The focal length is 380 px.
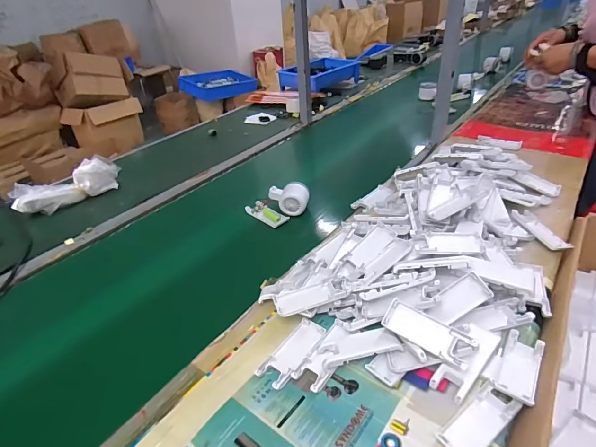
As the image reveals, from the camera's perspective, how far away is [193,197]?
93.3 centimetres

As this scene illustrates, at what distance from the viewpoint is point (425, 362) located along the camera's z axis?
45.1cm

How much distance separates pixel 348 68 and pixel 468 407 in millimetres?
1443

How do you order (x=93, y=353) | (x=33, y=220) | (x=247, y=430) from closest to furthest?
1. (x=247, y=430)
2. (x=93, y=353)
3. (x=33, y=220)

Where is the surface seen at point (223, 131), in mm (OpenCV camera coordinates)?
(-242, -300, 1221)

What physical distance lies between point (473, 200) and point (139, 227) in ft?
2.26

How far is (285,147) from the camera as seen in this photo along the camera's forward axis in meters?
1.22

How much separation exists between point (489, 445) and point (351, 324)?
0.19m

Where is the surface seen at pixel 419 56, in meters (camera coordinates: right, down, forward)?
(0.594, -0.813, 1.834)

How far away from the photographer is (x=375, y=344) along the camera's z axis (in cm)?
48.2

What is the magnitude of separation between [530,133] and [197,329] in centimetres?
102.4

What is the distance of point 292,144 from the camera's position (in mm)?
1253

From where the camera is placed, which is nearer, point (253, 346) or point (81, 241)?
point (253, 346)

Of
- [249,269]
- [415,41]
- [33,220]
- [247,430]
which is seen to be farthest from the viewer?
[415,41]

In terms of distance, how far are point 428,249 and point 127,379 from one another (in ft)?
1.64

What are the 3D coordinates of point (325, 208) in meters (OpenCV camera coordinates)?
(0.100, -0.055, 1.369)

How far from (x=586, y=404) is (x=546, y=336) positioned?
0.10 meters

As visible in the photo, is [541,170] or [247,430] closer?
[247,430]

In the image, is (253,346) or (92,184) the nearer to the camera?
(253,346)

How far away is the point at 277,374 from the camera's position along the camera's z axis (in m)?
0.47

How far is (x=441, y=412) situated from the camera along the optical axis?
419mm

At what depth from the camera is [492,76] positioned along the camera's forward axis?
1.65 metres

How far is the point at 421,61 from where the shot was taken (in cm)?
183.7
